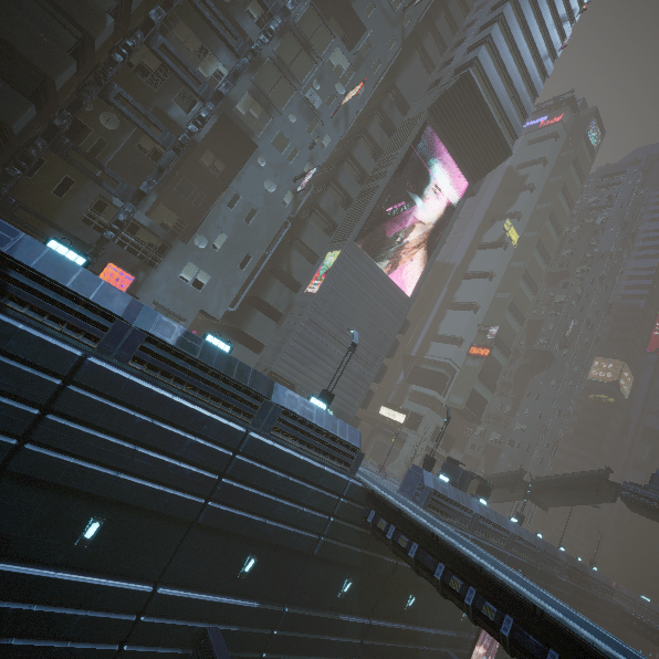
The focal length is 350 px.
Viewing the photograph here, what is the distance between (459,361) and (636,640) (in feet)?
148

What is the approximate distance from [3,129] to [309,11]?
22478 millimetres

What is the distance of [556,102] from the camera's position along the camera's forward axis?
213ft

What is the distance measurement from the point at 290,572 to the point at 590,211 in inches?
3406

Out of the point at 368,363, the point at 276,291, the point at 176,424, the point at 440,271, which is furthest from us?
the point at 440,271

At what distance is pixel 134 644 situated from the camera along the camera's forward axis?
1214 centimetres

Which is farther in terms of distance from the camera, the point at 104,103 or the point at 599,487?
the point at 599,487

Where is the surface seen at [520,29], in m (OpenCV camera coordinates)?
(18.34, -28.81, 34.07)

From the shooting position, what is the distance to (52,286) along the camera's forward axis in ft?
34.3

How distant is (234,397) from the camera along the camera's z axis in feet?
45.5

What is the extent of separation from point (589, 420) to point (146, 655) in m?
91.0

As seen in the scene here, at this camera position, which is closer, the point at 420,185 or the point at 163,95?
the point at 163,95

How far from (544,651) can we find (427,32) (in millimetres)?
46761

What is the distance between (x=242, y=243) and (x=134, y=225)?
6826 mm

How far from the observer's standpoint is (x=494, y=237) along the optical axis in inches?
2285

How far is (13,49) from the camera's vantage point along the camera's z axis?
1626cm

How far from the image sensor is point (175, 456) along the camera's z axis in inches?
482

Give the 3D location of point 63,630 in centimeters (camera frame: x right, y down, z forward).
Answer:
(-813, 923, 1083)

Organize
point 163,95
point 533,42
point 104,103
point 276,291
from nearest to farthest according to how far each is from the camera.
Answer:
point 104,103
point 163,95
point 276,291
point 533,42

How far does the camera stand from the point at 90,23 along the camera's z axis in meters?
17.5

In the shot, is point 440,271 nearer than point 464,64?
No

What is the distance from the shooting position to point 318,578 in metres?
16.4

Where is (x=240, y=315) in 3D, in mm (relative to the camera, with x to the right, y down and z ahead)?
(-6899, -1040, 27572)
